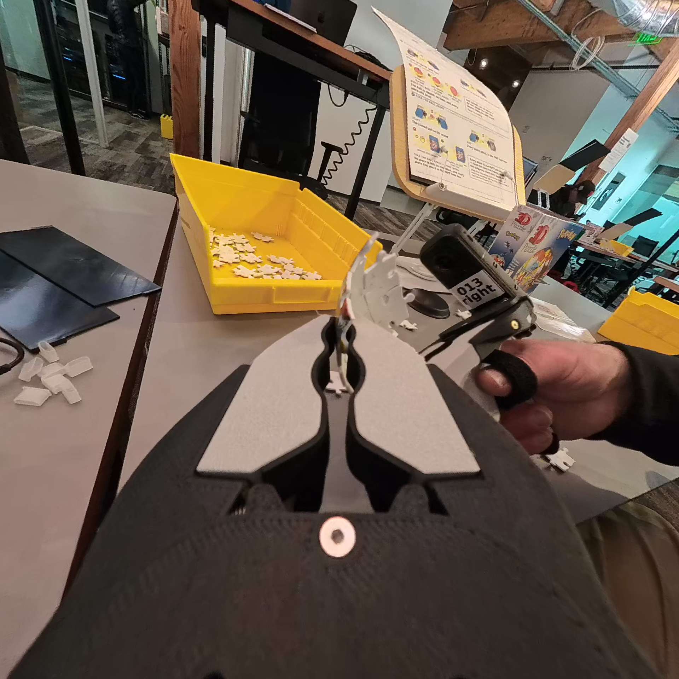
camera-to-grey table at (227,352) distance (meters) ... 0.29
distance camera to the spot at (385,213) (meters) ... 4.75
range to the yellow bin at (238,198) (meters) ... 0.50
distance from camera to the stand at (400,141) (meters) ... 0.47
